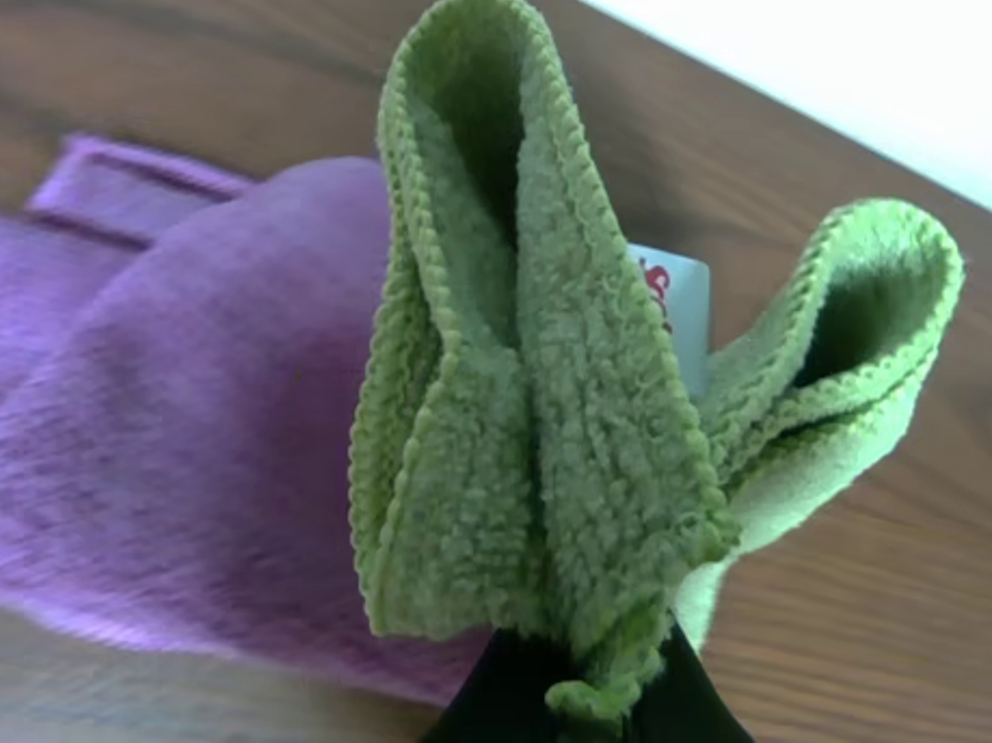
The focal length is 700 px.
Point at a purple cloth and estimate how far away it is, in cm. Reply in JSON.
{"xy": [128, 361], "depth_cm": 13.8}
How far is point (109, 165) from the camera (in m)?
0.170
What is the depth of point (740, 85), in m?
0.286
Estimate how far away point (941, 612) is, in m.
0.271
